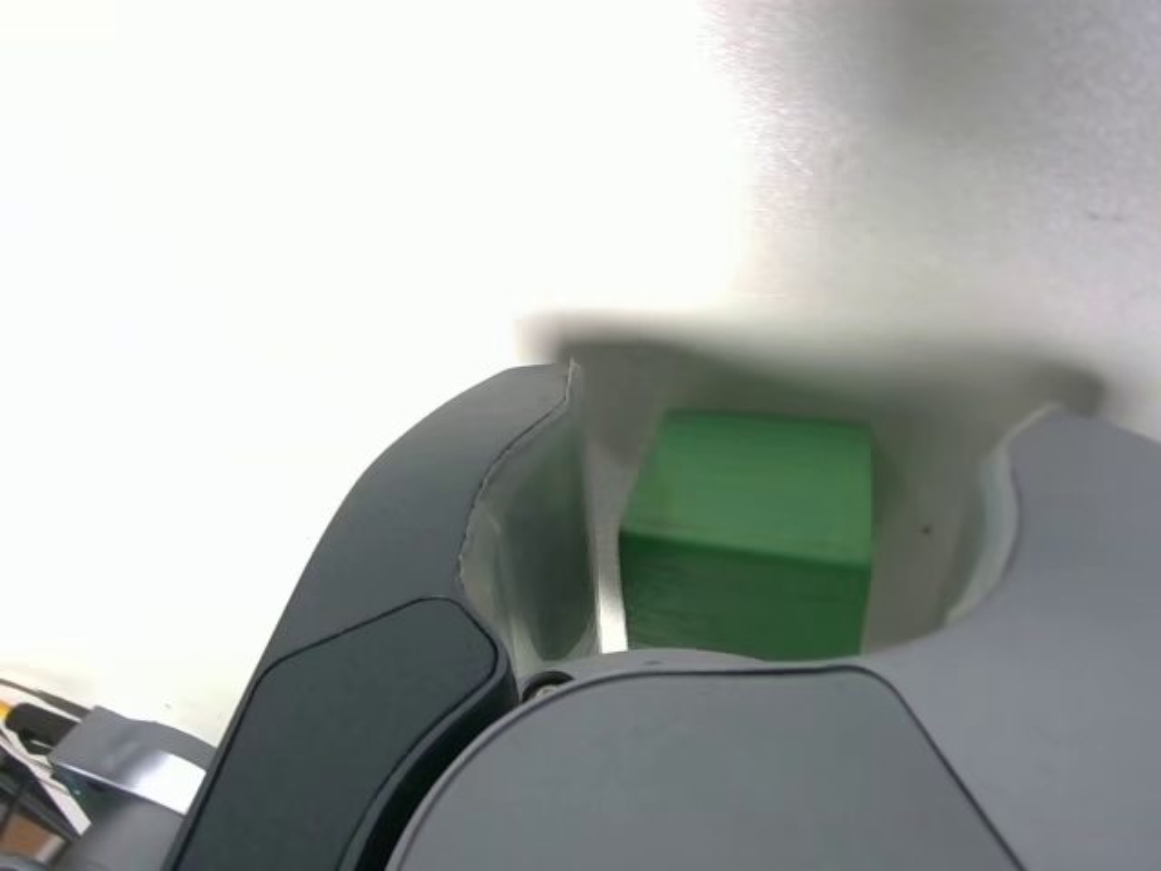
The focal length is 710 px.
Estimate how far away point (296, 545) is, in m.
0.216
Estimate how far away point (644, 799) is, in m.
0.051
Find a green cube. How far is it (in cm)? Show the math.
Location: (748, 534)
Edge pixels: (623, 525), (872, 546)
Apparent span = √((872 - 623)² + (546 - 525)²) = 250 px
Actual span ≈ 3.8 cm
Depth = focal length · actual span / apparent span = 710 · 3.8 / 250 = 10.8 cm
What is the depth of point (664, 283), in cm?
12.9
